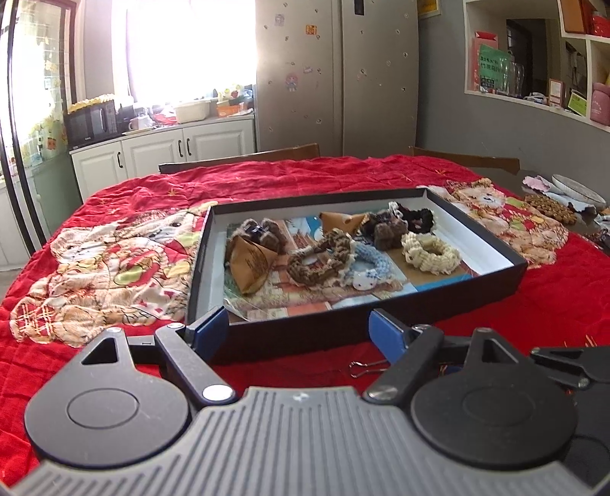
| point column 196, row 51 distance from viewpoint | 170.3 centimetres |
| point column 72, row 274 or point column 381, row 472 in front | Point column 381, row 472 |
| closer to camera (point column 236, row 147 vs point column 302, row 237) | Point column 302, row 237 |
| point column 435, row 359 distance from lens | 8.0 centimetres |
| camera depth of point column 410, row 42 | 122.4 centimetres |
